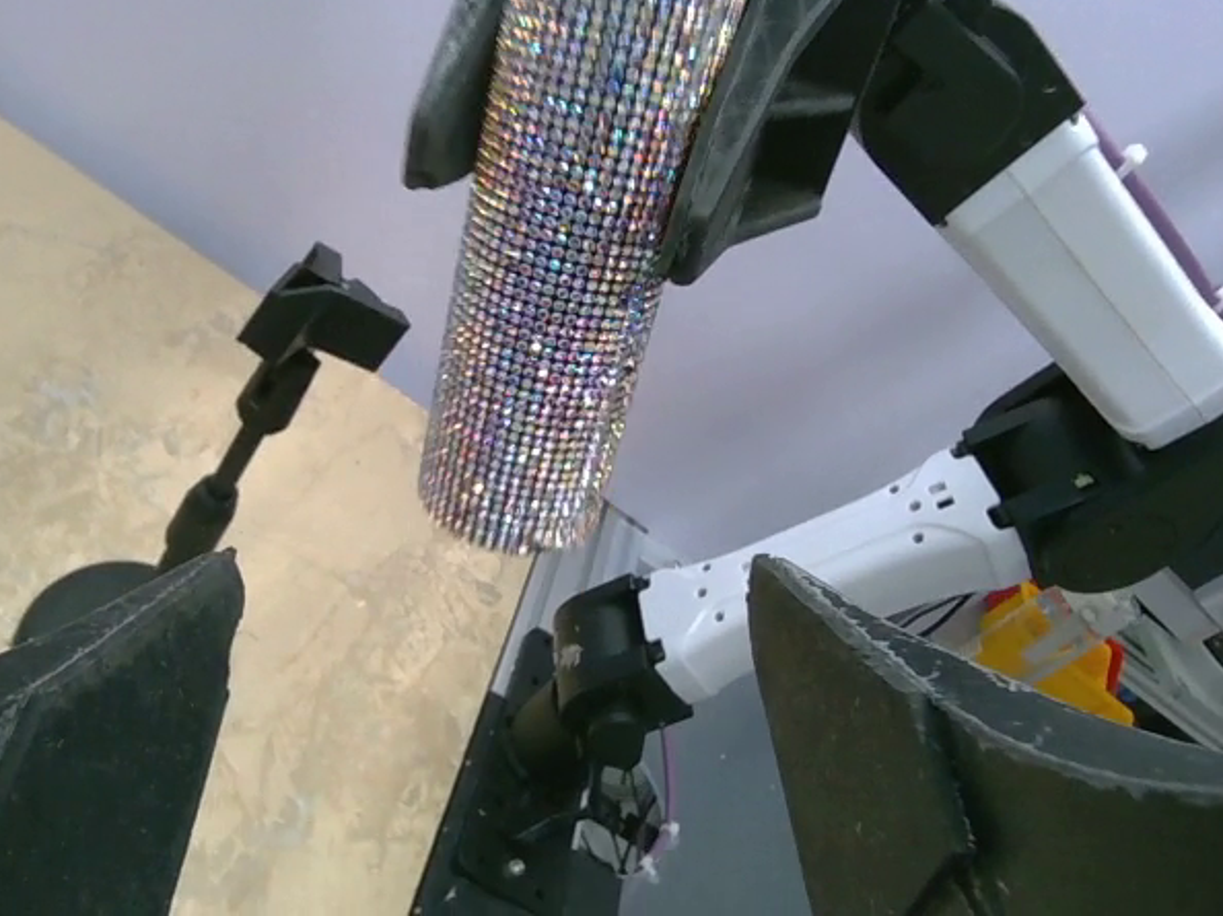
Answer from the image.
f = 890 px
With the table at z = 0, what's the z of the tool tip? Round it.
About 36 cm
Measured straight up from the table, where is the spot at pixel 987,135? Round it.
About 45 cm
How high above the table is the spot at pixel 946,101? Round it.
About 45 cm
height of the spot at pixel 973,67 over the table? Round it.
About 46 cm
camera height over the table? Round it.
About 46 cm
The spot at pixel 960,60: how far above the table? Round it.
About 46 cm
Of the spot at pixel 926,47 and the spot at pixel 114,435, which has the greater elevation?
The spot at pixel 926,47
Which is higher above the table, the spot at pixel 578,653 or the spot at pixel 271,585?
The spot at pixel 578,653
